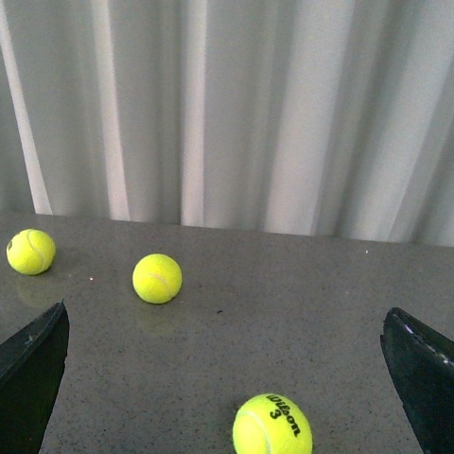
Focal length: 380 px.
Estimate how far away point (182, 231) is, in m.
0.700
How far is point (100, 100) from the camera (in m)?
0.621
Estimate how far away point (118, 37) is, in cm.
55.1
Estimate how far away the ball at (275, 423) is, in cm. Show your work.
True size: about 6.4 cm
Edges: (233, 423), (308, 423)
Size in the image = 308 - 233 = 75 px
Depth = focal length * true size / size in the image = 380 * 6.4 / 75 = 32.4 cm
